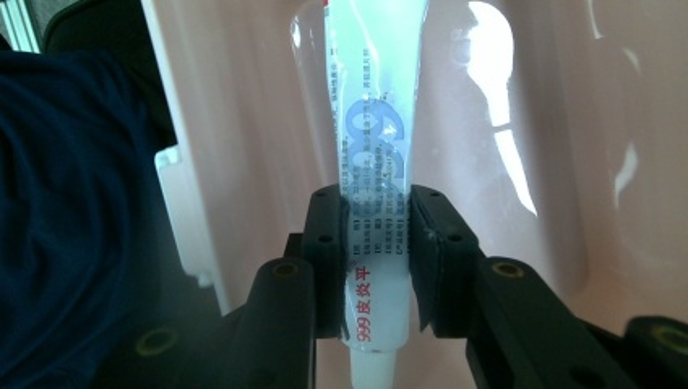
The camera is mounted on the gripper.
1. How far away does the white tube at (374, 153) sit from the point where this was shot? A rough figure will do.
92 mm
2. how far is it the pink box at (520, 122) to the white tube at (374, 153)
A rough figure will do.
143 mm
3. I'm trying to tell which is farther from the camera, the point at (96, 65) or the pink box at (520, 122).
the point at (96, 65)
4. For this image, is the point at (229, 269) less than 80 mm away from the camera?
no
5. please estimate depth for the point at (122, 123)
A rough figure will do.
290 mm
